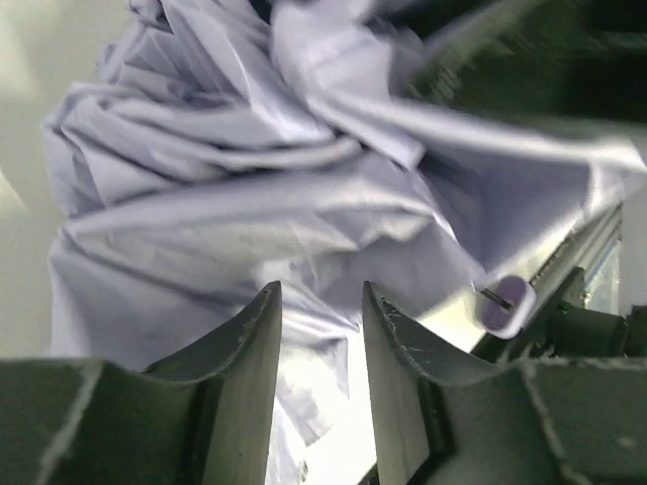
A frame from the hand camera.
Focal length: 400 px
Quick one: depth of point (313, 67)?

110 mm or so.

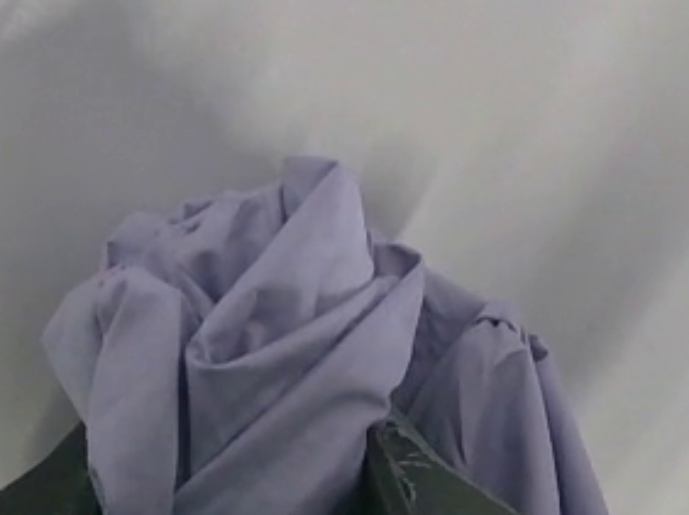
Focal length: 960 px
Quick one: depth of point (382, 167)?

149 mm or so.

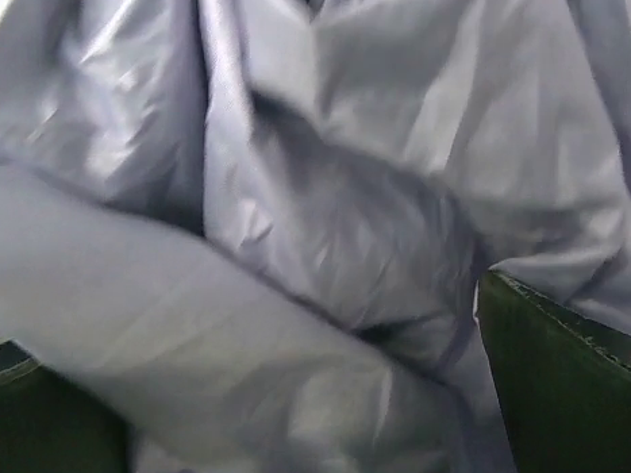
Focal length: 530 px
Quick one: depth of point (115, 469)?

113 mm or so.

